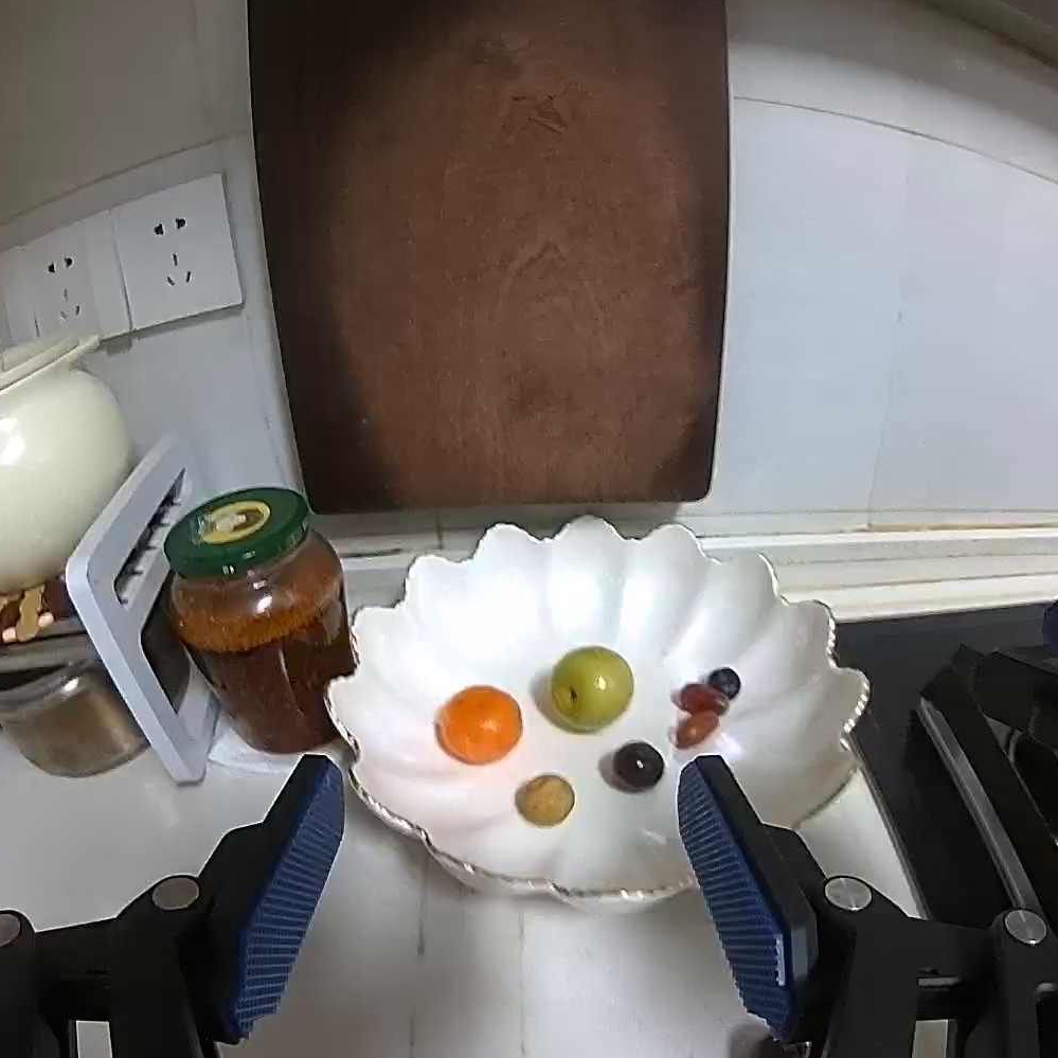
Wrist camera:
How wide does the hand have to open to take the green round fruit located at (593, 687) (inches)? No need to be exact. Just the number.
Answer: 2
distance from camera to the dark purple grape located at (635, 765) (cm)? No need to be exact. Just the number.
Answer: 33
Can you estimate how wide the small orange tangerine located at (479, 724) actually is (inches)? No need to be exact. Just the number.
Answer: 2
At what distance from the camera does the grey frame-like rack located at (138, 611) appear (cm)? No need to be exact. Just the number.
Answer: 31
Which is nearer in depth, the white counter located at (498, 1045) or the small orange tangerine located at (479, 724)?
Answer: white counter
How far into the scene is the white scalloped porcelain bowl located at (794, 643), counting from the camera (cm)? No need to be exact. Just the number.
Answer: 37
